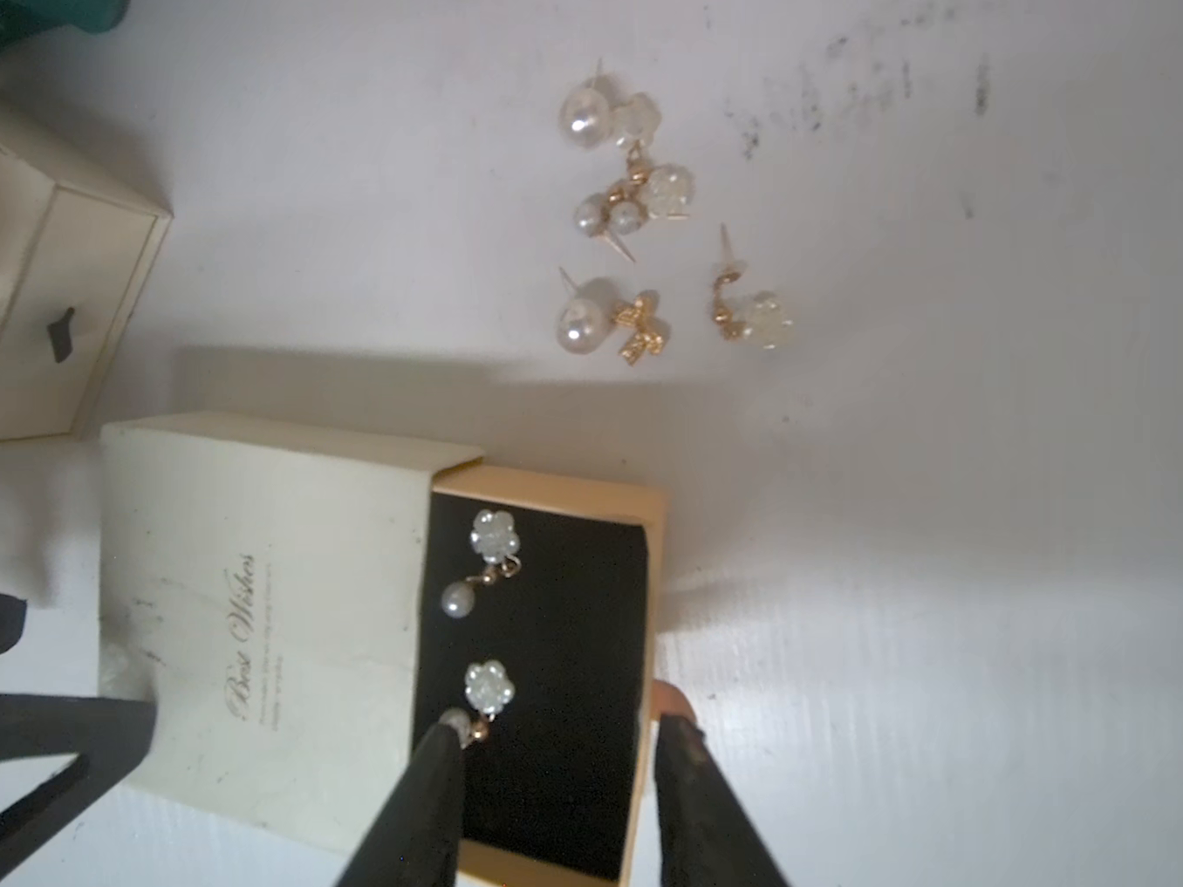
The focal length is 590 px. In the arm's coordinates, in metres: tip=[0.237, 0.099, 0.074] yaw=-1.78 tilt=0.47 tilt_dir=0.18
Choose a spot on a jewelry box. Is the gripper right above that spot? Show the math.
Jewelry box: pixel (259, 603)
Where the gripper would land: (571, 673)
Gap right in the picture ≈ -0.078 m
Gap up in the picture ≈ 0.009 m
Picture right, in the arm's axes = (cos(yaw), sin(yaw)) = (cos(-1.78), sin(-1.78)) = (-0.208, -0.978)
Picture up, in the arm's axes = (-sin(yaw), cos(yaw)) = (0.978, -0.208)
Move = gap right * picture right + gap up * picture up = -0.078 * (-0.208, -0.978) + 0.009 * (0.978, -0.208) = (0.025, 0.074) m
New position = tip + move = (0.237, 0.099) + (0.025, 0.074) = (0.262, 0.173) m
Length of the move = sqrt(0.025^2 + 0.074^2) = 0.078 m
Lined up (within 0.02 m)? 0.078 >= 0.02, so no
